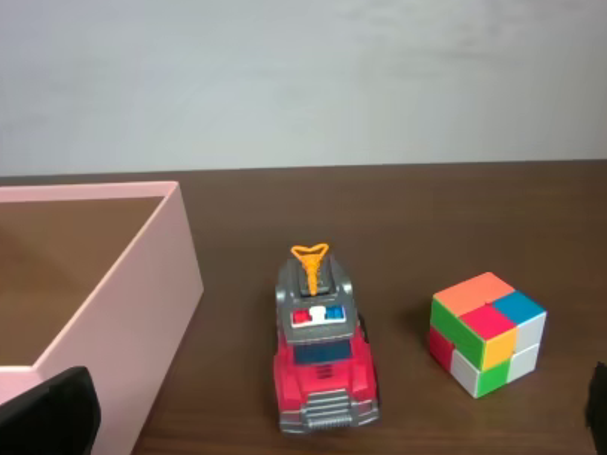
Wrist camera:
Q1. Someone behind the camera is looking at the toy fire truck. Which way should they turn their head to see the coloured cube at column 485, row 335, left or right?
A1. Right

Q2. If the toy fire truck should be pushed toward the coloured cube at column 485, row 335, do the fingers go on its right or left side in the camera image?
A2. Left

